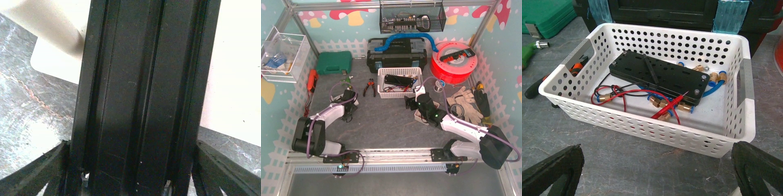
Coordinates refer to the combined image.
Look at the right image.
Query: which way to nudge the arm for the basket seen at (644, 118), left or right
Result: left
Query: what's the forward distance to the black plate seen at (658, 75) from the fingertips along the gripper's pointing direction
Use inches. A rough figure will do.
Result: 9
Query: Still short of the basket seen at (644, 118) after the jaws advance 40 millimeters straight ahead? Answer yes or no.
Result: Yes.
